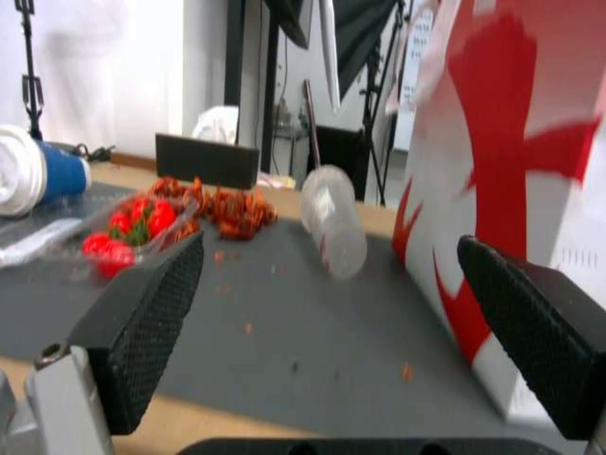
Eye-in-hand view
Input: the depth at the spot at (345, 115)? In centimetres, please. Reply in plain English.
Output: Approximately 270cm.
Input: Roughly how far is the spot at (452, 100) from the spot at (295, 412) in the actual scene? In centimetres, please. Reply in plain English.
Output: I'd say 27cm.
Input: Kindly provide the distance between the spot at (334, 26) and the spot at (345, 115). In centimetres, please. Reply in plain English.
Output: They're about 153cm apart.
